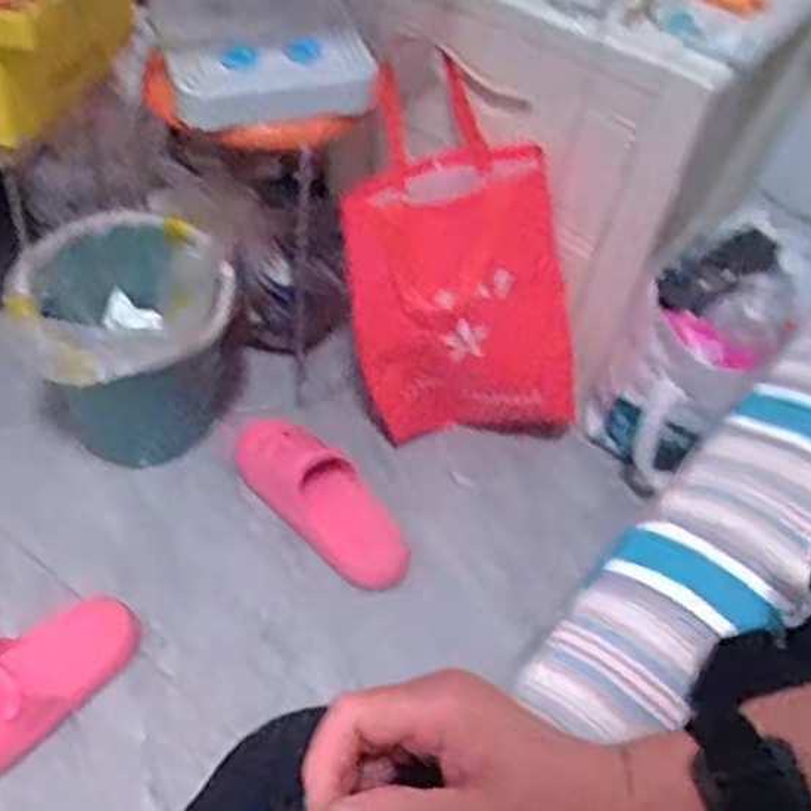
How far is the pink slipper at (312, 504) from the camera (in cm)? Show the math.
Edge pixels: (250, 424), (404, 577)
Actual size across the line of sight ≈ 25.6 cm
Size in the image = √((404 - 250)² + (577 - 424)²) = 217 px
Focal length ≈ 960 px
Depth = focal length × actual size / size in the image = 960 × 25.6 / 217 = 113.3 cm
